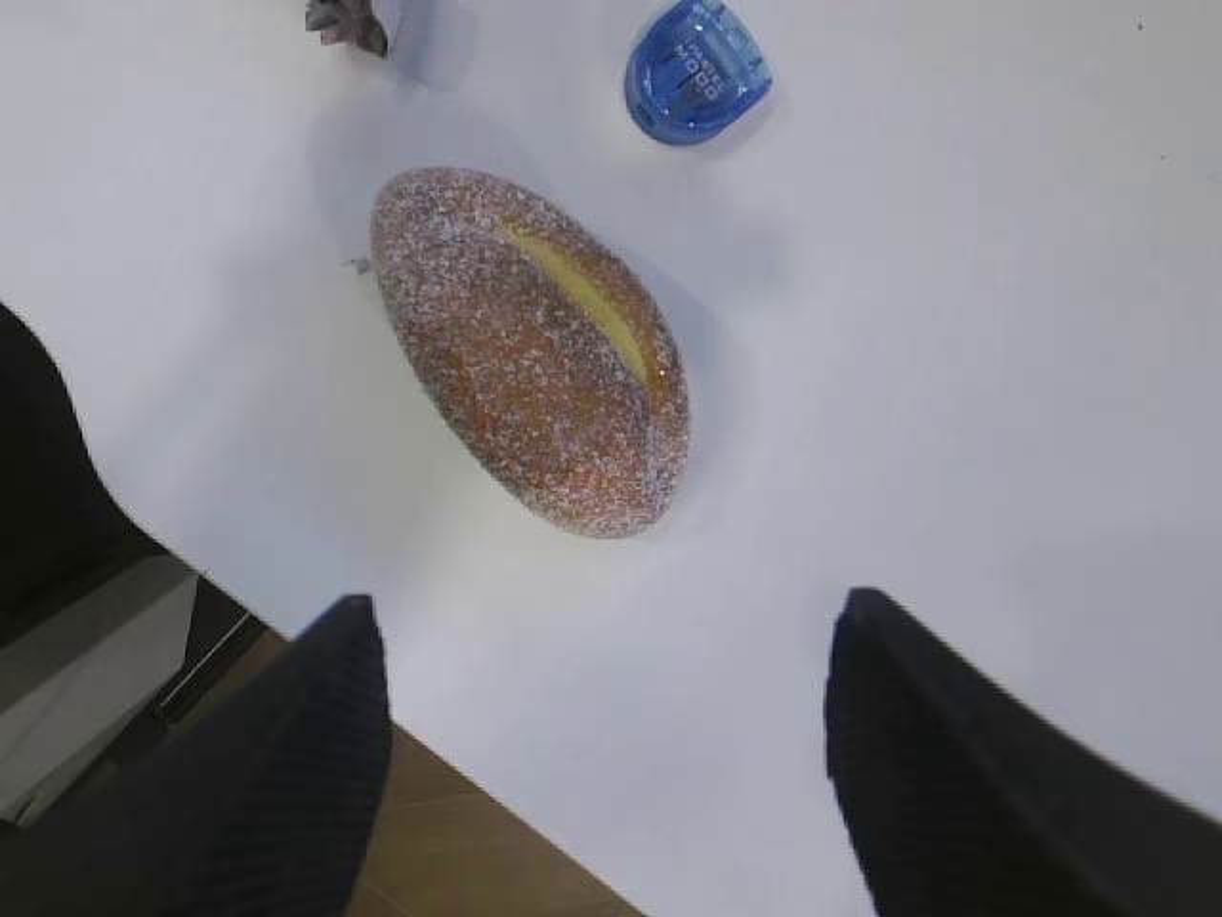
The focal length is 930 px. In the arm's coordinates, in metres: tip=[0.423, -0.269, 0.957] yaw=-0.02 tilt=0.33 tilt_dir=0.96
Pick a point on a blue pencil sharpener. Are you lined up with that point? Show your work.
Blue pencil sharpener: at (697, 67)
Where the gripper would land: (512, 455)
Offset right in the picture ≈ 0.061 m
Offset up in the picture ≈ 0.102 m
Picture right, in the arm's axes = (cos(yaw), sin(yaw)) = (cos(-0.02), sin(-0.02)) = (1.000, -0.020)
Picture up, in the arm's axes = (-sin(yaw), cos(yaw)) = (0.020, 1.000)
Move = offset right · picture right + offset up · picture up = 0.061 · (1.000, -0.020) + 0.102 · (0.020, 1.000) = (0.063, 0.101) m
Target = tip + move = (0.423, -0.269) + (0.063, 0.101) = (0.486, -0.168) m
Length of the move = √(0.063² + 0.101²) = 0.119 m
Lined up (within 0.02 m)? 0.119 ≥ 0.02, so no
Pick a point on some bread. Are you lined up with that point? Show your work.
Bread: at (537, 342)
Where the gripper would land: (512, 455)
Offset right in the picture ≈ 0.006 m
Offset up in the picture ≈ 0.027 m
Picture right, in the arm's axes = (cos(yaw), sin(yaw)) = (cos(-0.02), sin(-0.02)) = (1.000, -0.020)
Picture up, in the arm's axes = (-sin(yaw), cos(yaw)) = (0.020, 1.000)
Move = offset right · picture right + offset up · picture up = 0.006 · (1.000, -0.020) + 0.027 · (0.020, 1.000) = (0.007, 0.027) m
Target = tip + move = (0.423, -0.269) + (0.007, 0.027) = (0.430, -0.242) m
Length of the move = √(0.007² + 0.027²) = 0.028 m
Lined up (within 0.02 m)? 0.028 ≥ 0.02, so no
